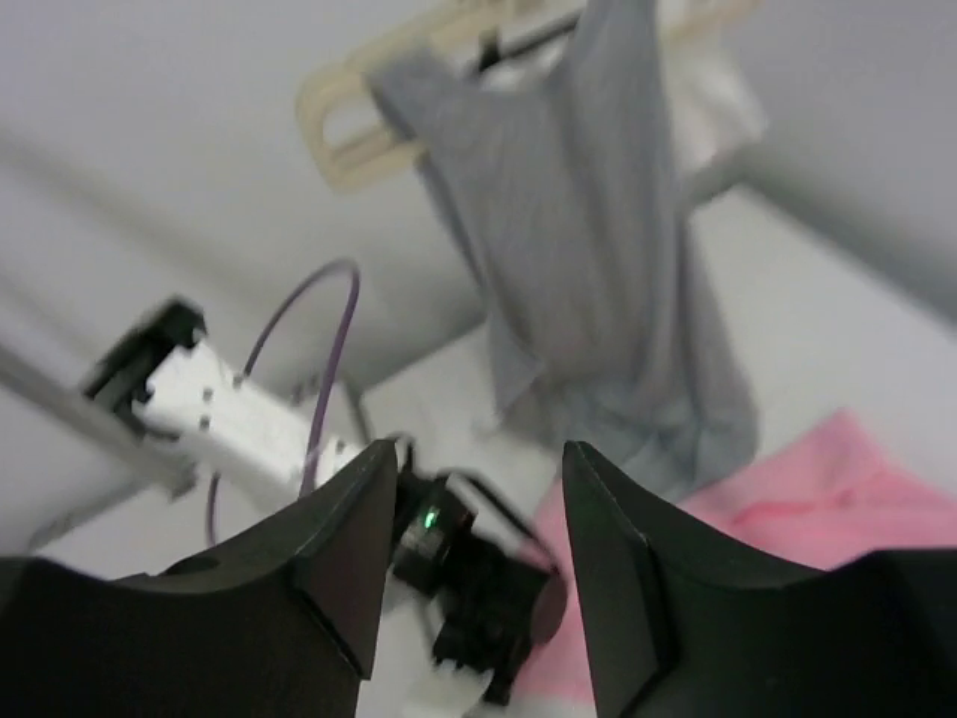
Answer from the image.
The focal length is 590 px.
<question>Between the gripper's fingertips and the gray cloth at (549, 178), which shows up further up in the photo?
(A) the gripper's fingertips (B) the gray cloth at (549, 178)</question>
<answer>(B)</answer>
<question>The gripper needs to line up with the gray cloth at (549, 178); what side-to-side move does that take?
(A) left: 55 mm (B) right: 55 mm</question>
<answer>(B)</answer>
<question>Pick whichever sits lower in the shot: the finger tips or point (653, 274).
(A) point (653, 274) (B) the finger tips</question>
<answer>(B)</answer>
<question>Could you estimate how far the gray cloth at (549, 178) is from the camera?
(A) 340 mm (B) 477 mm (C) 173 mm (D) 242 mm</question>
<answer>(B)</answer>
